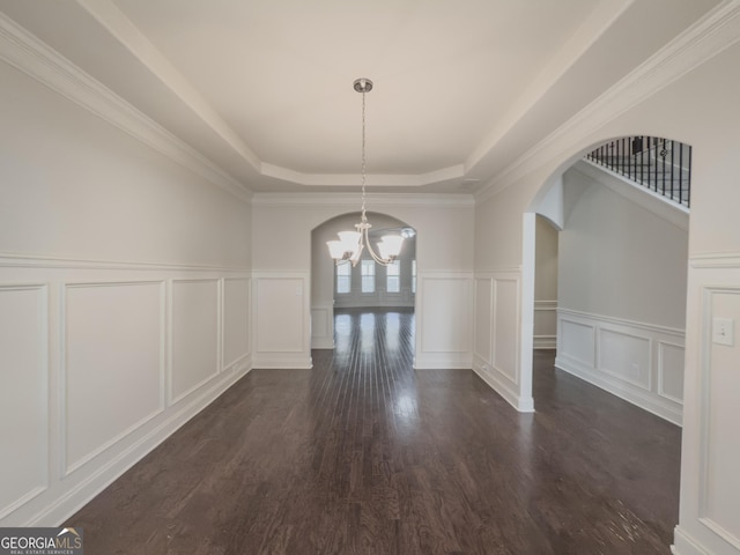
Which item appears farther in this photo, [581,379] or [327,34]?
[581,379]

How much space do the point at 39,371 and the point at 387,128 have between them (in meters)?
3.10

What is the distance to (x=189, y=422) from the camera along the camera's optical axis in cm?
325

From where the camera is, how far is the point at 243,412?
350 centimetres

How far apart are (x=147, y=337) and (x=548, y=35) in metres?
3.51

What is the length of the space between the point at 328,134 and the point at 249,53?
4.11ft

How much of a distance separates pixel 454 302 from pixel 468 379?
46.4 inches

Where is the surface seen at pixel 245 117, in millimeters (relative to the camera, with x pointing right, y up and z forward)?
(-1104, 1423, 2918)

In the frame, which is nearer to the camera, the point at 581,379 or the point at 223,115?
the point at 223,115

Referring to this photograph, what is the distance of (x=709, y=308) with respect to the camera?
1.63m

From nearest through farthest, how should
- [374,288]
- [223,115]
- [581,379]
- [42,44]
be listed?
[42,44] → [223,115] → [581,379] → [374,288]

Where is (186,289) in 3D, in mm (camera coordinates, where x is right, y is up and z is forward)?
(-1827, -121, 3273)

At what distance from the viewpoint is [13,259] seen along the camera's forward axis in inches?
65.9

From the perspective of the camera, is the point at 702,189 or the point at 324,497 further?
the point at 324,497

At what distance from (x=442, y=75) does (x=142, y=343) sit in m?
3.05

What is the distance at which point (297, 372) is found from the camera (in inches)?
193

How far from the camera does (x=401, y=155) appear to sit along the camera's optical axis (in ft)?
12.6

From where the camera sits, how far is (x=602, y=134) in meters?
2.34

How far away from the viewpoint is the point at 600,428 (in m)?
3.15

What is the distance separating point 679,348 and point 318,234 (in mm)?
5591

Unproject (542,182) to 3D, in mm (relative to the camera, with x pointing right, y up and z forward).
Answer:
(1649, 910, 3133)

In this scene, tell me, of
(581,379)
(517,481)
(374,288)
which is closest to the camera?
(517,481)

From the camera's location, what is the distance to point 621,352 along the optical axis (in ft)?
13.1
